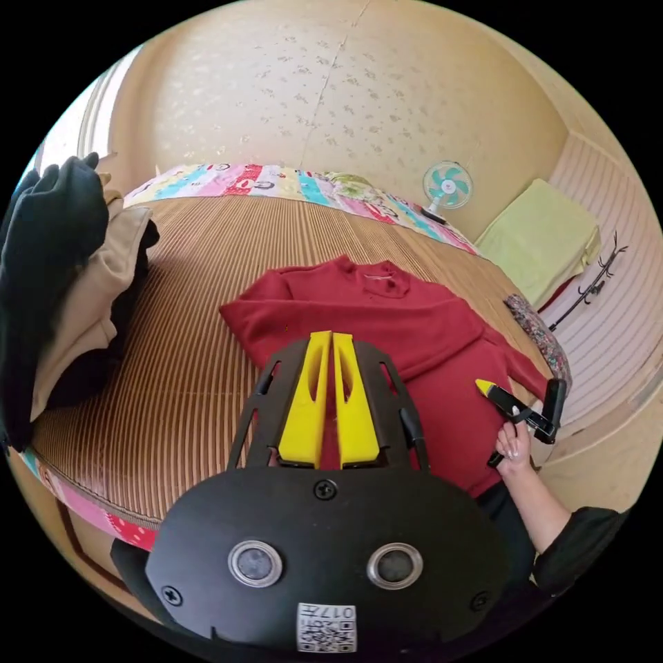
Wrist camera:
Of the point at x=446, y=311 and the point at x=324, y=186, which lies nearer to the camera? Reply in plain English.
Should be the point at x=446, y=311.
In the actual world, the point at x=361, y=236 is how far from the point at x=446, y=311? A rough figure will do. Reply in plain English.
Close to 34 centimeters.
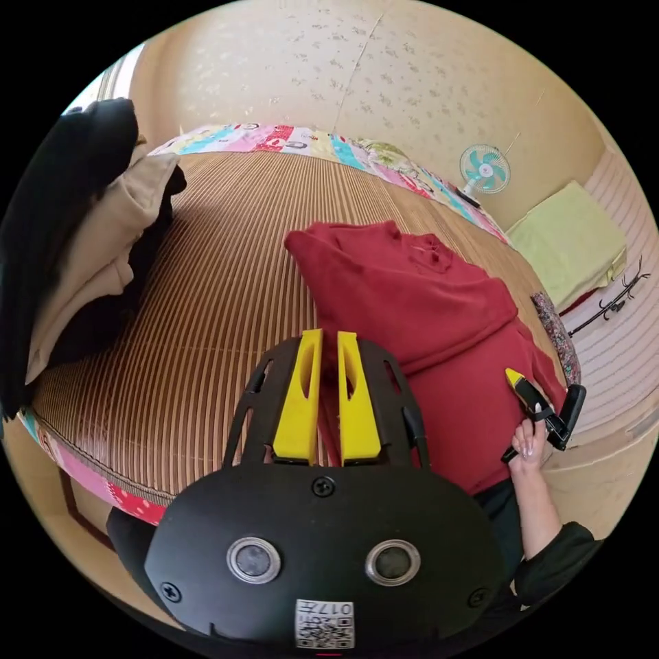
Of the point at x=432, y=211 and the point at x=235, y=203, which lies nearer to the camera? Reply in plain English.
Should be the point at x=235, y=203.
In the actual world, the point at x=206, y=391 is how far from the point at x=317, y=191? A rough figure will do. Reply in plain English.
Close to 43 centimeters.
